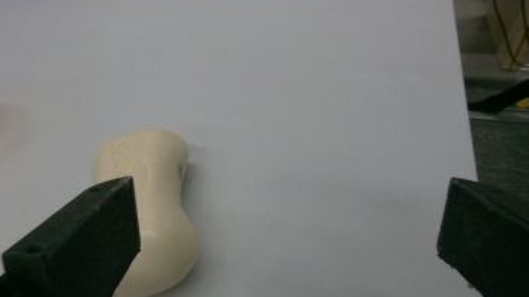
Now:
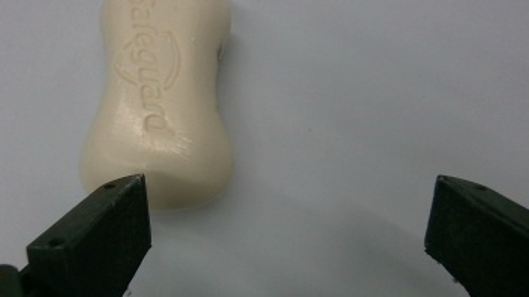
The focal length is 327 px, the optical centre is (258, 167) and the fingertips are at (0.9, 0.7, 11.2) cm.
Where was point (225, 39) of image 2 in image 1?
[185, 163]
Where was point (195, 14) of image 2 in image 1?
[157, 145]
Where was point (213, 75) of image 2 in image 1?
[176, 184]
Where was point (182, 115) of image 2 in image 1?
[149, 207]
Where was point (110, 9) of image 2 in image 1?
[96, 158]
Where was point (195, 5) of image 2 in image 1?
[157, 140]
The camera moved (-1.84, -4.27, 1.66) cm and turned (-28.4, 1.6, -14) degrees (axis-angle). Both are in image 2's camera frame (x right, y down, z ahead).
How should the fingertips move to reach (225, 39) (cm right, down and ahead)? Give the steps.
Match in image 1: (185, 163)
Lens distortion: small
Without the rotation = (185, 163) rotated by (28.4, -1.6, 14) degrees = (189, -38)
Shift in y = -38 - 39 = -77 px
Pixels from centre = -38 - 167 = -205 px
Depth = (focal length × move down - pixels from centre × move ahead) / shift = (327 × (-4.27) - (-205) × 1.66) / (-77) = (-1396.29 - (-340.3)) / (-77) = -1055.99 / (-77) = 13.7 cm
Right of the camera = (x - centre x) × depth / focal length = (225 - 258) × 13.7 / 327 = -1.4 cm
Down from the camera = (y - centre y) × depth / focal length = (39 - 167) × 13.7 / 327 = -5.4 cm
From the fingertips = (right, down, depth) - fingertips = (-1.4, -5.4, 13.7) - (0.9, 0.7, 11.2) = (-2.3, -6.1, 2.5) cm
Between the fingers? no
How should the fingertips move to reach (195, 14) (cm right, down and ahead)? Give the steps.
Match in image 1: (157, 145)
Lens distortion: small
Without the rotation = (157, 145) rotated by (28.4, -1.6, 14) degrees = (158, -72)
Shift in y = -72 - 14 = -86 px
Pixels from centre = -72 - 167 = -239 px
Depth = (focal length × move down - pixels from centre × move ahead) / shift = (327 × (-4.27) - (-239) × 1.66) / (-86) = (-1396.29 - (-396.74)) / (-86) = -999.55 / (-86) = 11.6 cm
Right of the camera = (x - centre x) × depth / focal length = (195 - 258) × 11.6 / 327 = -2.2 cm
Down from the camera = (y - centre y) × depth / focal length = (14 - 167) × 11.6 / 327 = -5.4 cm
From the fingertips = (right, down, depth) - fingertips = (-2.2, -5.4, 11.6) - (0.9, 0.7, 11.2) = (-3.1, -6.1, 0.4) cm
Between the fingers? no
